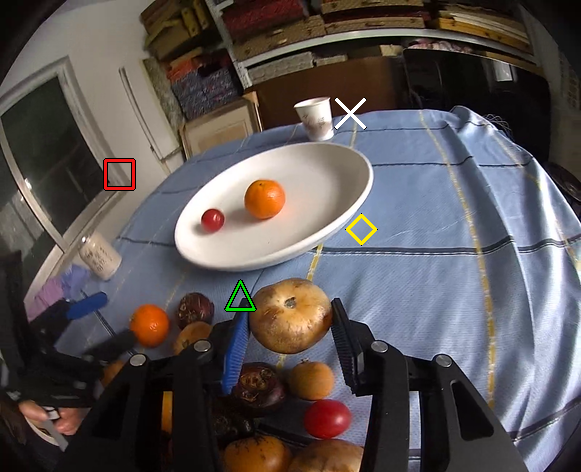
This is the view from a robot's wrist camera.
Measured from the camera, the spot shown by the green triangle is 0.204 m away.
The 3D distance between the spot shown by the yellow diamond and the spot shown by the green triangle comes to 0.135 m.
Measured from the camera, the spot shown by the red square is 1.066 m away.
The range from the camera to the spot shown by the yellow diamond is 0.218 m.
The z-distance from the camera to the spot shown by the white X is 1.035 m.
